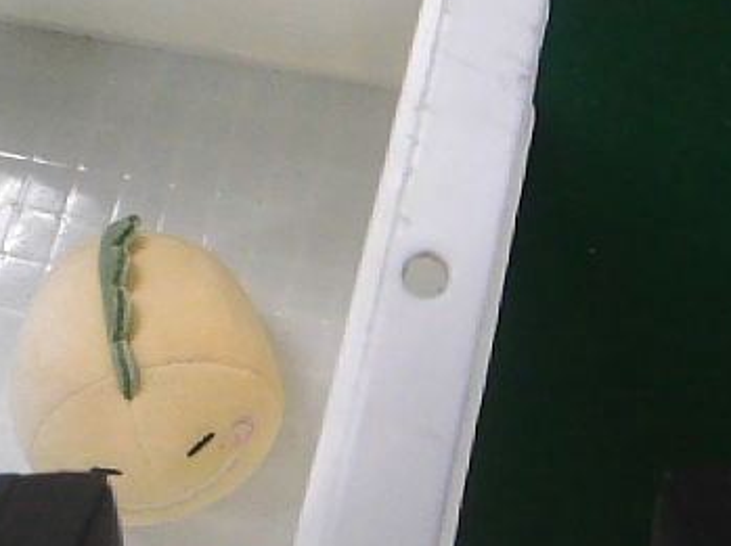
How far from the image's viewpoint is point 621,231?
340 millimetres

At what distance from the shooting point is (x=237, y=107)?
14.35 inches

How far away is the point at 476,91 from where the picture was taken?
0.439 feet

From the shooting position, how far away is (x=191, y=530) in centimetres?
32.8

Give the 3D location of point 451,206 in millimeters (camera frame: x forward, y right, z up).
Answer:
(129, 11, 8)

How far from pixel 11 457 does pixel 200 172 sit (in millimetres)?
112

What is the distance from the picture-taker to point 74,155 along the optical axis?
36.4 centimetres

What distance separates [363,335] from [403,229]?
0.014 m

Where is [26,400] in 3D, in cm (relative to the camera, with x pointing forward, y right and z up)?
(28.4, -9.2, -3.5)

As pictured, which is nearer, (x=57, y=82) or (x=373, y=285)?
(x=373, y=285)

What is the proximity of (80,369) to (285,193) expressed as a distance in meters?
0.109

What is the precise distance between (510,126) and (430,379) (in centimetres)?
3.5

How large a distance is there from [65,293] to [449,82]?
183 mm

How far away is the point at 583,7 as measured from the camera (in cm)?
36.4

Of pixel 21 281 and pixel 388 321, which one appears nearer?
pixel 388 321

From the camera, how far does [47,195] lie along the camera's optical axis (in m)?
0.361

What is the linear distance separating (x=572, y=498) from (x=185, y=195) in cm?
16.4

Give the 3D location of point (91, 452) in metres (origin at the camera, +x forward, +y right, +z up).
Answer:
(0.274, -0.072, -0.047)

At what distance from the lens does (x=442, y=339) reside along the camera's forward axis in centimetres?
12.4

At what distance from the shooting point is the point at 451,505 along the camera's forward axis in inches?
4.78

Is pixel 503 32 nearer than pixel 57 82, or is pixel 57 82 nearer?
pixel 503 32
